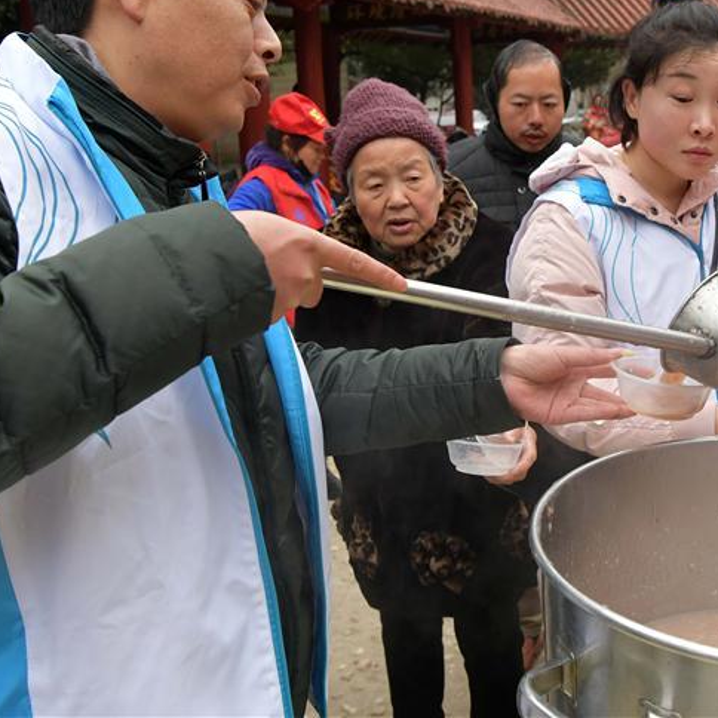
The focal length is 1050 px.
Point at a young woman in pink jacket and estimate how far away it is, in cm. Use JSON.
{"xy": [659, 215], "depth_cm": 145.9}
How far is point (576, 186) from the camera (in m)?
1.480
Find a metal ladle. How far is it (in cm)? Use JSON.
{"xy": [687, 343], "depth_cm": 110.1}
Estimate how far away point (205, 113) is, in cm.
100.6
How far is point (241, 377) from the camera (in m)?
1.019
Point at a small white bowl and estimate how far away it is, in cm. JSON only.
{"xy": [657, 389], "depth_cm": 113.4}
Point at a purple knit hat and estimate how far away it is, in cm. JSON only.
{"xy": [381, 122], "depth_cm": 183.8}
